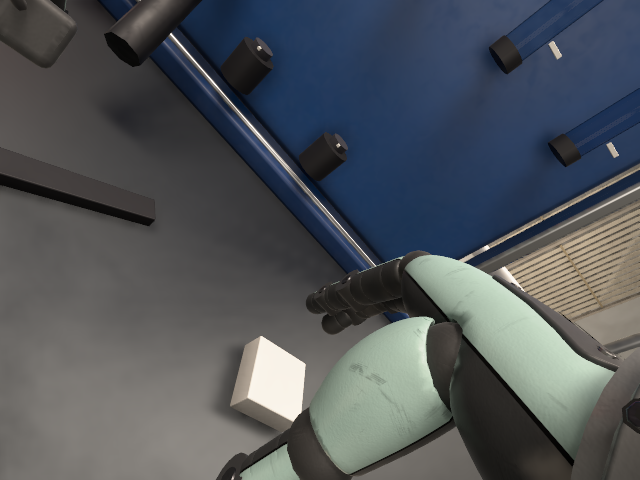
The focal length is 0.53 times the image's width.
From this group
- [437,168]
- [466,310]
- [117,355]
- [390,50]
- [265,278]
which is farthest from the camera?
[437,168]

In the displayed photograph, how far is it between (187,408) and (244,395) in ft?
0.20

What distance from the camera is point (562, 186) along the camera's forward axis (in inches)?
27.70

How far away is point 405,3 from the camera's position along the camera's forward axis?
61.3 cm

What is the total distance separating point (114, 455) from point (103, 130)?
1.345 feet

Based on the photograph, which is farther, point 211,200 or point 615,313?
point 615,313

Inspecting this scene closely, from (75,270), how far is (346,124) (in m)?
0.55

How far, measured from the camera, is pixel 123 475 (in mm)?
305

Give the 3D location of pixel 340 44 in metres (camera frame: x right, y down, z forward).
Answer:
(0.039, -0.369, 0.663)

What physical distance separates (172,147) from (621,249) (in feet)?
17.08

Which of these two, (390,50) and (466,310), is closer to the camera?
(466,310)

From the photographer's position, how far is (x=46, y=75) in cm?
47.0

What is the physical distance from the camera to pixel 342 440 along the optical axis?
0.08 metres

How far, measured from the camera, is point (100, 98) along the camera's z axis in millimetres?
522

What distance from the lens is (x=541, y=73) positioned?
2.041 ft

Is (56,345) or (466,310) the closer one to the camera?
(466,310)

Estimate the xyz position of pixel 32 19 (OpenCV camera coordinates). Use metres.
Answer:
(-0.082, -0.063, 0.100)

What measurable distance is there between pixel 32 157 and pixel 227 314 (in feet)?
0.96

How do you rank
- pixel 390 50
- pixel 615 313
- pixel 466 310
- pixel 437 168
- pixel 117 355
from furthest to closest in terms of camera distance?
pixel 615 313
pixel 437 168
pixel 390 50
pixel 117 355
pixel 466 310

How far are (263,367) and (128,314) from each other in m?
0.17

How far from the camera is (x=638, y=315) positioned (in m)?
4.59

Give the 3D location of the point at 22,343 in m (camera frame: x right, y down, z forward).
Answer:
(-0.254, 0.089, 0.300)

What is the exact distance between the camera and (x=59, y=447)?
0.928ft
